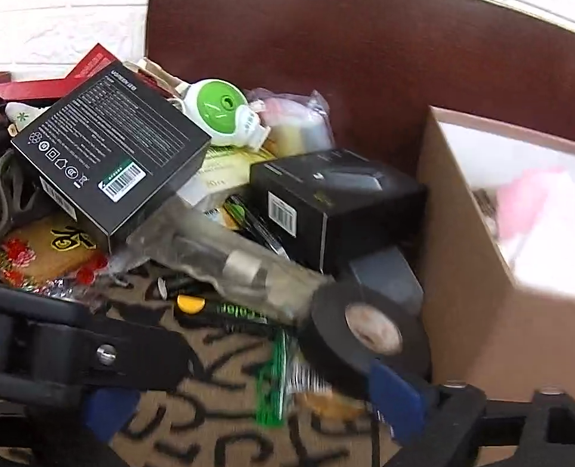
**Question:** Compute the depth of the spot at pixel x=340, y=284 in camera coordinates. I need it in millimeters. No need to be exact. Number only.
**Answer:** 265

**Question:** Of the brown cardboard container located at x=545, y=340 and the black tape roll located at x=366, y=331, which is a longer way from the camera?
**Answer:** black tape roll

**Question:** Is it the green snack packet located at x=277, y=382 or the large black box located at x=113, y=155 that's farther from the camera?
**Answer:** large black box

